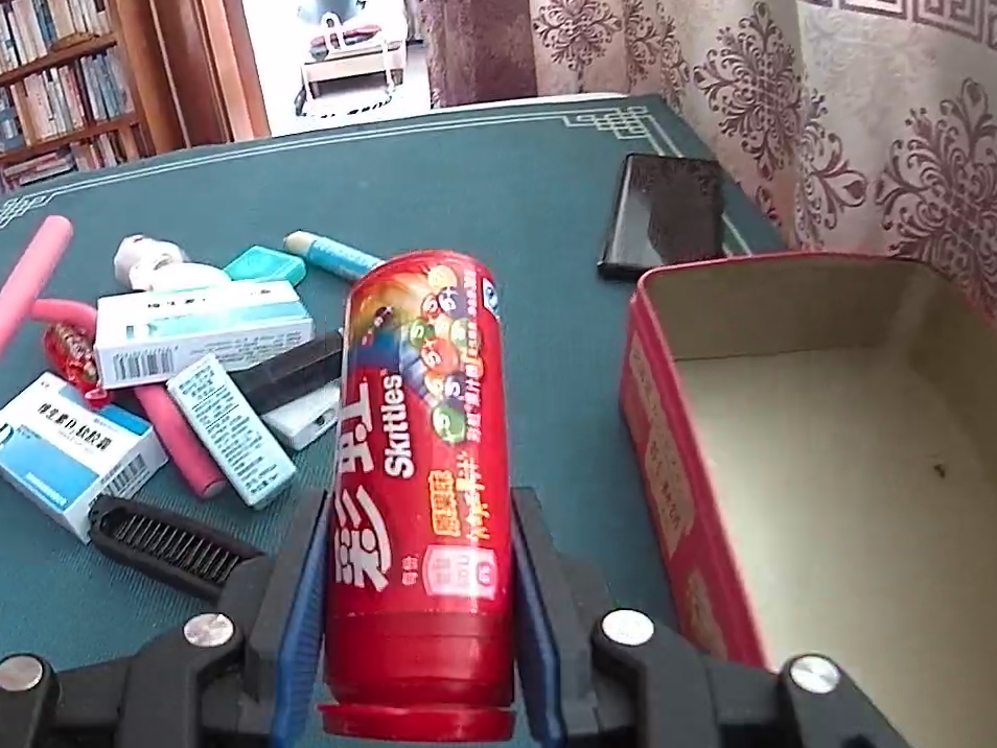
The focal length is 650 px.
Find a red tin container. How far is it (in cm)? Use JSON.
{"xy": [423, 556], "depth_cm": 9.5}
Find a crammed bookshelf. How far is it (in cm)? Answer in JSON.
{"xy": [40, 80], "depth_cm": 159.3}
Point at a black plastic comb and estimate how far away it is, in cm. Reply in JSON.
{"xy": [174, 546], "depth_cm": 24.7}
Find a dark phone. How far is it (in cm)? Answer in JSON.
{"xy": [667, 216], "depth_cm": 40.5}
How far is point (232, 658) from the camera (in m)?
0.076
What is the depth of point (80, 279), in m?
0.473
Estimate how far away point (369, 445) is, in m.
0.107
